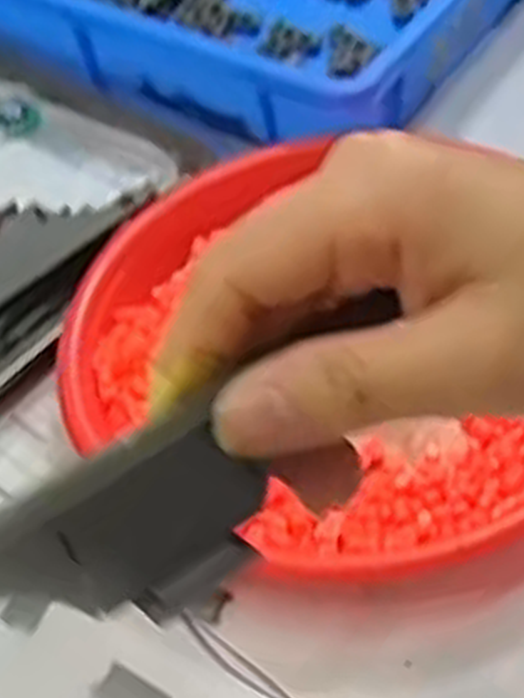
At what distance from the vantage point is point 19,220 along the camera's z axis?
535 millimetres

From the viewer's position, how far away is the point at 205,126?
0.630 meters

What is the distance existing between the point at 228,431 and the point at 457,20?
0.459 metres

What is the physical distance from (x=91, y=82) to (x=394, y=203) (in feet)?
1.602

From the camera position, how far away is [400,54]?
22.08 inches

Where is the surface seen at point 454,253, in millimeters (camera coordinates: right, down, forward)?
(37, -18, 208)

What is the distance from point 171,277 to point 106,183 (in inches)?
3.94

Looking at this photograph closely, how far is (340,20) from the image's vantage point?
681 mm

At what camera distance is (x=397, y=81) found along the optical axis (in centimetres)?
56.4

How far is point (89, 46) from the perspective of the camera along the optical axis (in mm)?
648

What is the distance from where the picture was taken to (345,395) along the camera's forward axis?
20.9 cm

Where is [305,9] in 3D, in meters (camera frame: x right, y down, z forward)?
(0.030, -0.204, 0.701)

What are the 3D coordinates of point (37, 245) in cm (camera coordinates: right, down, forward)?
(-10.2, -4.5, 53.2)

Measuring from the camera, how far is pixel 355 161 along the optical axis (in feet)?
0.690

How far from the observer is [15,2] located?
658mm
